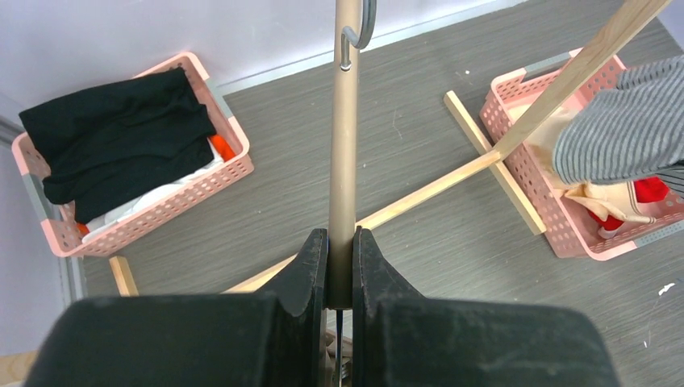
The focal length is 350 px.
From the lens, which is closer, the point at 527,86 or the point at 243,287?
the point at 243,287

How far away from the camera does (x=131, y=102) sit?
517 mm

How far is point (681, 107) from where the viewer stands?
30.6 centimetres

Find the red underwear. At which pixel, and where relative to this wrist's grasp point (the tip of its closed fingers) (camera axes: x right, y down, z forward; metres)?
(649,189), offset (0.460, -0.028, 0.363)

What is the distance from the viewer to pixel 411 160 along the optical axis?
1.907ft

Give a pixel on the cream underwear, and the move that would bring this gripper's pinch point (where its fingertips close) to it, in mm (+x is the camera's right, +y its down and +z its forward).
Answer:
(600, 197), offset (370, -15, 340)

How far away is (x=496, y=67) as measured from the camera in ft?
2.078

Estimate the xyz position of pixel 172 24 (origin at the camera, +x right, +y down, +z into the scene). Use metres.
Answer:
(-0.241, -0.244, 0.492)

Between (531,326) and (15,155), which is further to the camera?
(15,155)

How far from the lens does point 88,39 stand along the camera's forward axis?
18.46 inches

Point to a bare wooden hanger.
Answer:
[345,144]

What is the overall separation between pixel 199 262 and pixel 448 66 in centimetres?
54.4

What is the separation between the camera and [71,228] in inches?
19.62

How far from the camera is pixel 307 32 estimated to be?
23.44 inches

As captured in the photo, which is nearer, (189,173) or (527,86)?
(189,173)

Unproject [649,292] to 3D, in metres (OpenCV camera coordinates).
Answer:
(0.461, 0.145, 0.515)

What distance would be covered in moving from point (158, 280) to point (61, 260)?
0.187 metres

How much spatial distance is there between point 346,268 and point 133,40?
55.4 centimetres

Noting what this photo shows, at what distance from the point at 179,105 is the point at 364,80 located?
31.3cm

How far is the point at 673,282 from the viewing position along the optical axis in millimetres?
519
